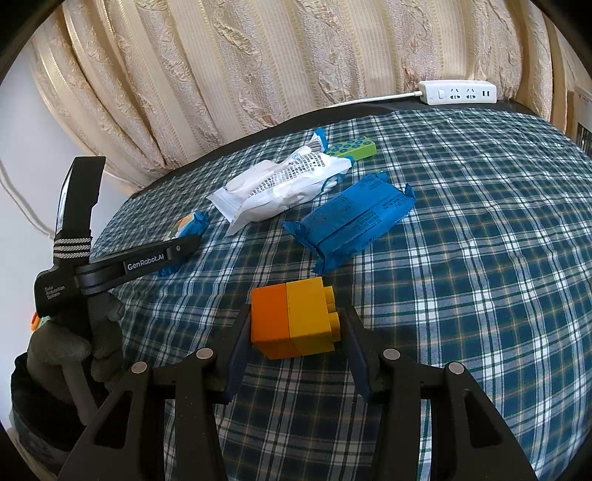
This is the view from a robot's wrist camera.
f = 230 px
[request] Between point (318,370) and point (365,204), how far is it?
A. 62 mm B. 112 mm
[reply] B.
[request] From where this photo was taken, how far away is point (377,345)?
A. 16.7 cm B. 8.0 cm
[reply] B.
